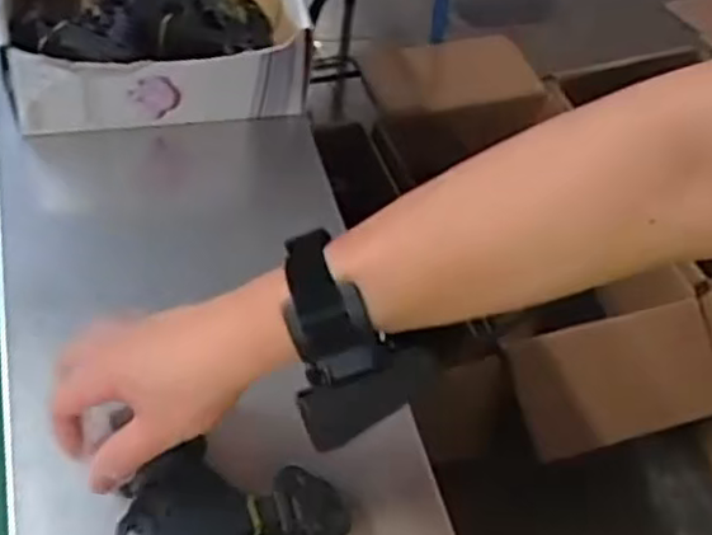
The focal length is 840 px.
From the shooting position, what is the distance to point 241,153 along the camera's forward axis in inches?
25.87

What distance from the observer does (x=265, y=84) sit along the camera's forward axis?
61.0 centimetres

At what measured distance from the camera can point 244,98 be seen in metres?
0.62

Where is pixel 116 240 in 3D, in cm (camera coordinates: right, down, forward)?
(-18.6, -2.0, 63.4)

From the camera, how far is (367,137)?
137.7 cm

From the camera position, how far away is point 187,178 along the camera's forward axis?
0.65m

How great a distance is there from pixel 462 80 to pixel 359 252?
1.15 metres

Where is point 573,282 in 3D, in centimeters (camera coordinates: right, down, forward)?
(9.2, 0.5, 38.1)

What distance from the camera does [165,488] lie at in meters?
0.46

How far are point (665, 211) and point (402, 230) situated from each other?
4.12 inches

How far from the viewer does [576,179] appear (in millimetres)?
361

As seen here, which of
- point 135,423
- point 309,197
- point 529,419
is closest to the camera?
point 135,423

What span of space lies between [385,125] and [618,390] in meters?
0.49

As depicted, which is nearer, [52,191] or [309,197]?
[52,191]

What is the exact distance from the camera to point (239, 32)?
642 millimetres

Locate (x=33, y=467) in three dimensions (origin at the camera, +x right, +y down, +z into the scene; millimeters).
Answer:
(-183, 113, 469)

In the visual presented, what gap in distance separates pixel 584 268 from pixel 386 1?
156.6 cm

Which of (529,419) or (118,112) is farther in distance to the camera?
(529,419)

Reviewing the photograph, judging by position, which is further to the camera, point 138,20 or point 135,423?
point 138,20

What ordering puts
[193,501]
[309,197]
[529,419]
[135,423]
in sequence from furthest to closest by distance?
[529,419] > [309,197] > [193,501] > [135,423]

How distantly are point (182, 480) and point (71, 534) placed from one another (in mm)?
67

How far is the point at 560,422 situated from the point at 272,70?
72.9 centimetres

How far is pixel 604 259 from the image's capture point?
370mm
